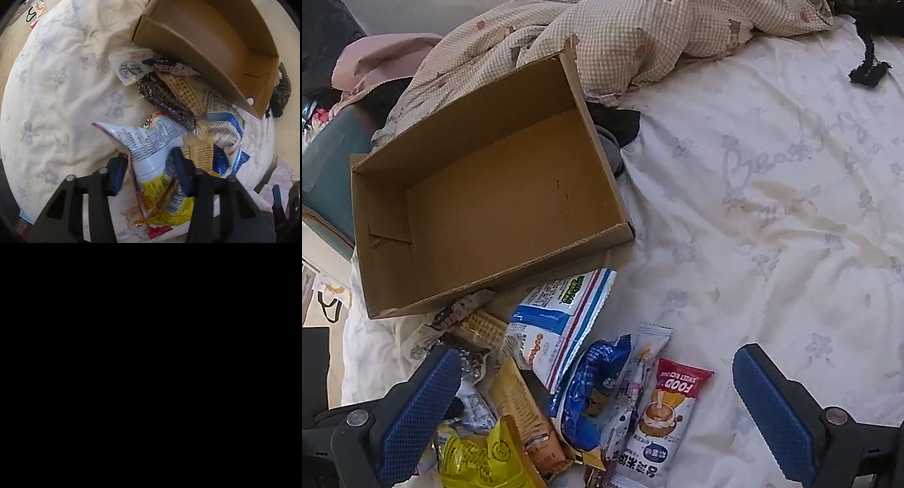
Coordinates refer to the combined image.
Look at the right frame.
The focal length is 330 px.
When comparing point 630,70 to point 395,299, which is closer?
point 395,299

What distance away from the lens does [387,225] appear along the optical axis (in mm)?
348

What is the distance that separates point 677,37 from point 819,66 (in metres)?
0.242

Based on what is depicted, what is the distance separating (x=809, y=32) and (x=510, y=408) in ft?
2.494

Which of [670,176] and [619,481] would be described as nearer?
[619,481]

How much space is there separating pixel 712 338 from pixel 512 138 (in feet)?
1.025

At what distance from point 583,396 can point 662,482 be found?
0.086m

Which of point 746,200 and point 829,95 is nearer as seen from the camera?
point 746,200

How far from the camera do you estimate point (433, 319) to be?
335 mm

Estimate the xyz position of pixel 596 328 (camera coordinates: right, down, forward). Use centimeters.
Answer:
(-0.6, 7.5, 28.6)

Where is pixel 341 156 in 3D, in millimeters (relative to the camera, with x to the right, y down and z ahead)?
(-649, -226, 612)

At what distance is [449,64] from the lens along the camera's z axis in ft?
2.040

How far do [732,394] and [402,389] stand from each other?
21.5cm

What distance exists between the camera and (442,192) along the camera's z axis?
387mm

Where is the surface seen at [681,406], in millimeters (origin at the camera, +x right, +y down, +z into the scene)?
(55, 113, 207)

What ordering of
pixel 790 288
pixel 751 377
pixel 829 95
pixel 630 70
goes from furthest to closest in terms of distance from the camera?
pixel 630 70 > pixel 829 95 > pixel 790 288 > pixel 751 377

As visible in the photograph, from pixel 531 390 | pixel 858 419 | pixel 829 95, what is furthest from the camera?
pixel 829 95

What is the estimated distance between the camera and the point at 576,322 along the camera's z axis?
24.3 cm

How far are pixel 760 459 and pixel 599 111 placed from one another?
0.438 meters

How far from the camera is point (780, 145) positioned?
0.313 meters

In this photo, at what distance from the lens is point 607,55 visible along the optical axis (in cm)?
42.7

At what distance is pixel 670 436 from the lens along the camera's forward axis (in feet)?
0.646

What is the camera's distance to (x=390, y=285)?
0.324m
